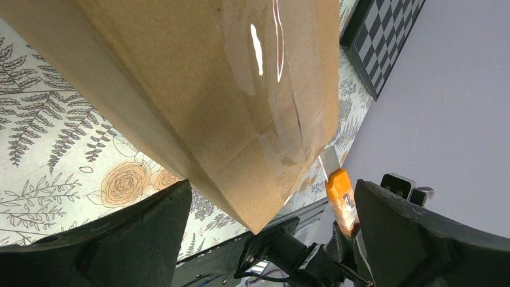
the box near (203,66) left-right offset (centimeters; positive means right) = -2
